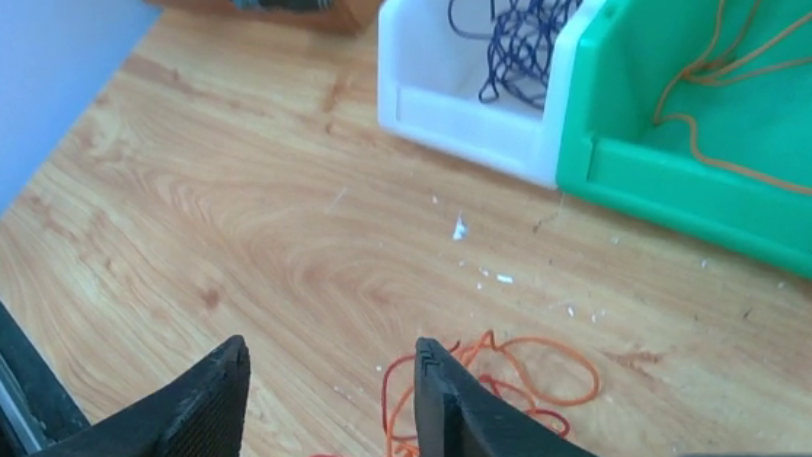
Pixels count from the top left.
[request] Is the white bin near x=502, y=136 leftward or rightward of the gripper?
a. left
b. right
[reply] b. right
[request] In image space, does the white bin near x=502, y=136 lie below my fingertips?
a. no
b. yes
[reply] a. no
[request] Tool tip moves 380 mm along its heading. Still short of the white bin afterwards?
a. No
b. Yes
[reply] a. No
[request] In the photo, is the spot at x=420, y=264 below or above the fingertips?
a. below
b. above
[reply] b. above
